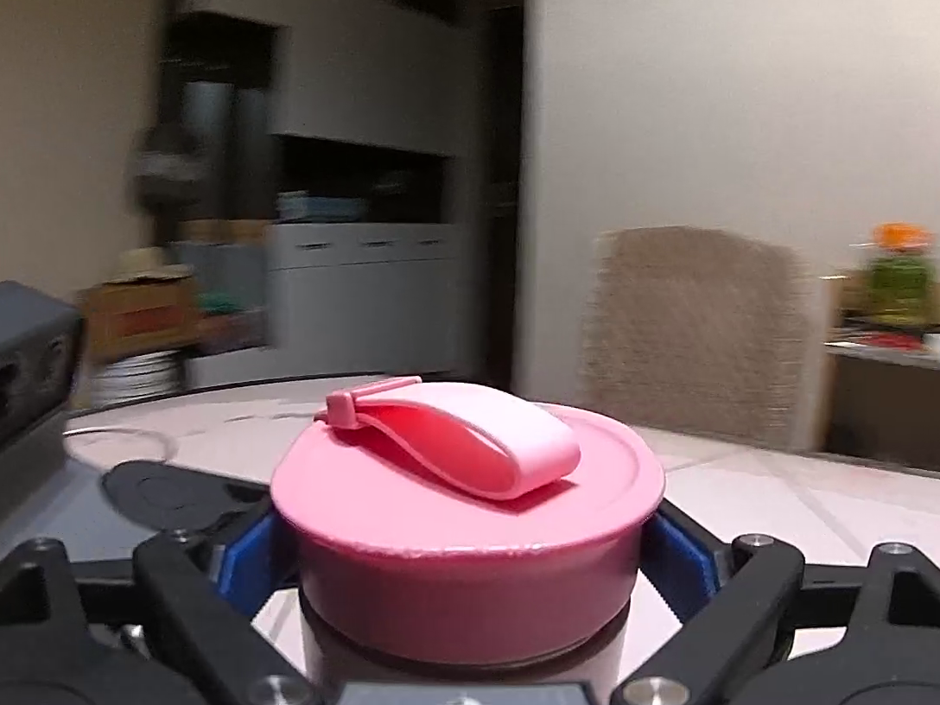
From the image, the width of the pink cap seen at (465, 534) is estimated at 3 in.
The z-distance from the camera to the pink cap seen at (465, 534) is 4 in.
